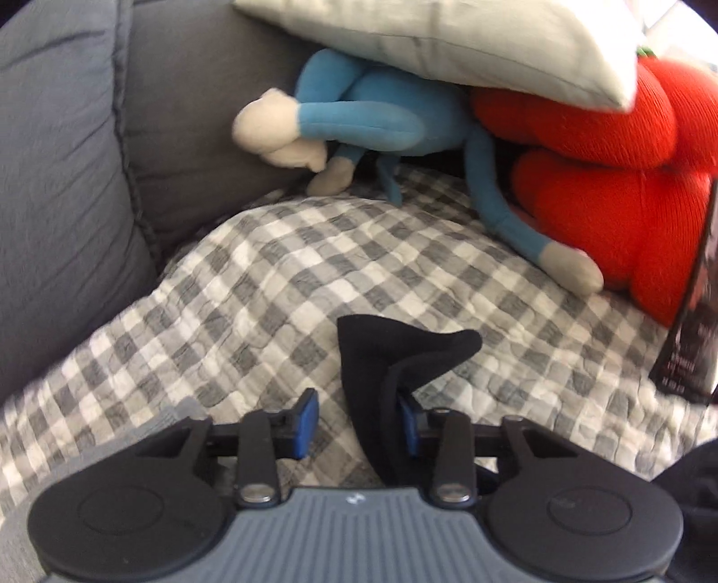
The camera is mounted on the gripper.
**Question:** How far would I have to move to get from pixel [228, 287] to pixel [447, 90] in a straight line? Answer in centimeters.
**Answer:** approximately 27.8 cm

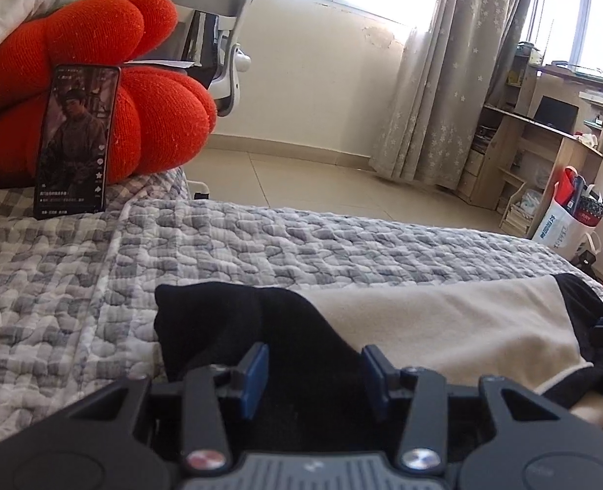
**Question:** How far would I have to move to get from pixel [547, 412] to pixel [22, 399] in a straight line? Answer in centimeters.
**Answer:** approximately 21.6 cm

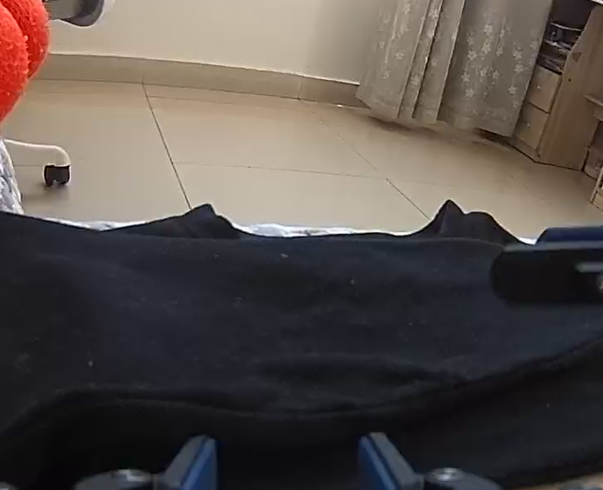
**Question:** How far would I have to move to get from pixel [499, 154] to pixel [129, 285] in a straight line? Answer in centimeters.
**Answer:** approximately 228.2 cm

